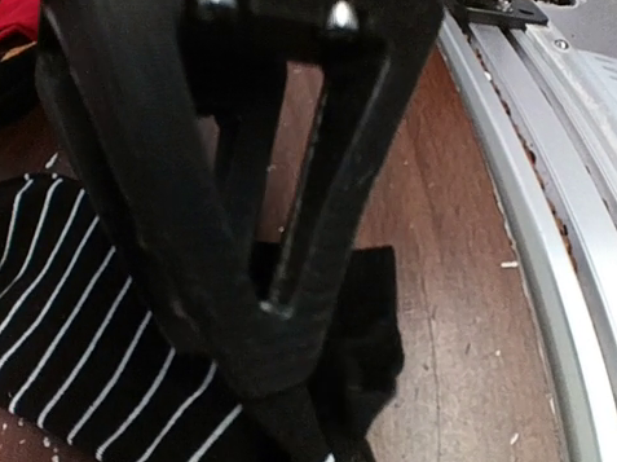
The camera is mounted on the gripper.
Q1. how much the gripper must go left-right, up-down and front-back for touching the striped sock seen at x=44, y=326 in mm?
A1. 87 left, 15 up, 24 forward

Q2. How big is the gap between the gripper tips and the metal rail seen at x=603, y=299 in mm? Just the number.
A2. 105

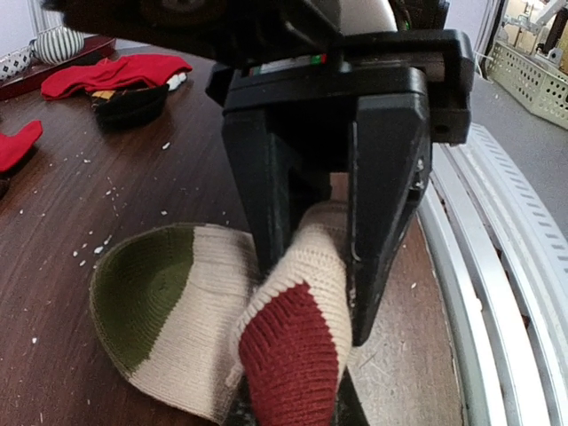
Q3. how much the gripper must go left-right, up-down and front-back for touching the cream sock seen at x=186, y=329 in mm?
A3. 43 left, 3 up, 16 forward

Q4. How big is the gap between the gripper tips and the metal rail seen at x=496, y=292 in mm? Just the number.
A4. 125

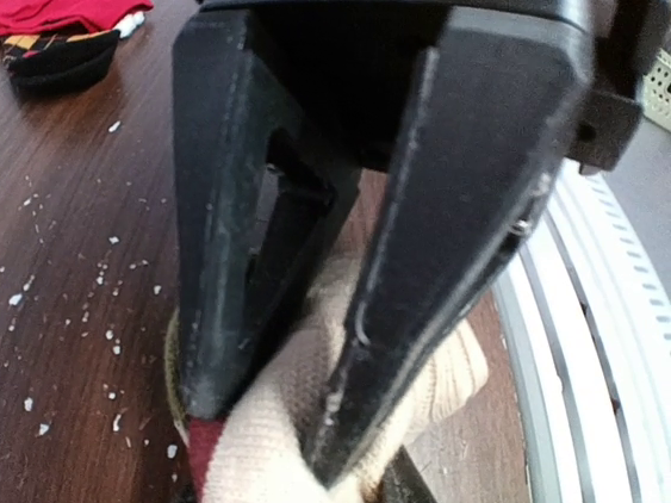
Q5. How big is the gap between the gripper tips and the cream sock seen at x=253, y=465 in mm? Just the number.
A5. 45

